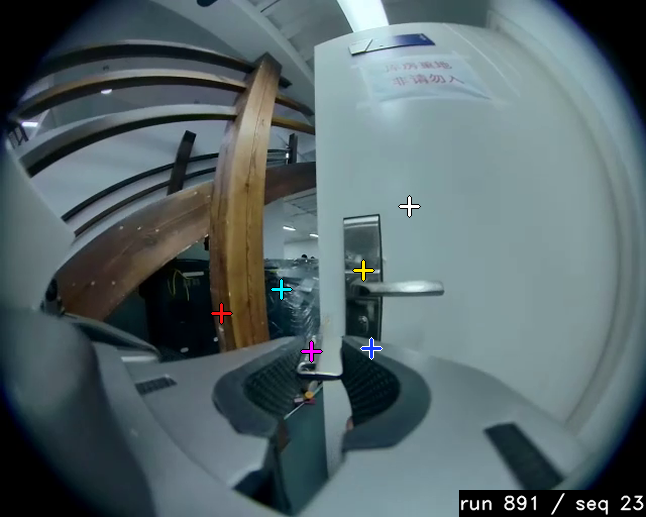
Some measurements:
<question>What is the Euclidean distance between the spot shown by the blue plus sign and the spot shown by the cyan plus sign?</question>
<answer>89.2cm</answer>
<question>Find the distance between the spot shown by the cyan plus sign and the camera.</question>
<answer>91.6cm</answer>
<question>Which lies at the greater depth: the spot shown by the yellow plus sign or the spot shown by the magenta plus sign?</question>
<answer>The spot shown by the yellow plus sign</answer>
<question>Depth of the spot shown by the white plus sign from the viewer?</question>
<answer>23.1cm</answer>
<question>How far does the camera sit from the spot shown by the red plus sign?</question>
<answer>44.3cm</answer>
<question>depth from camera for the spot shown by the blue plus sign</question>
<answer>8.3cm</answer>
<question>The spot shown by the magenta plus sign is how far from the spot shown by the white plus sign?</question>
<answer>25.4cm</answer>
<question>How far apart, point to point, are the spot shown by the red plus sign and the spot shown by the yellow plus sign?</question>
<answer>47.9cm</answer>
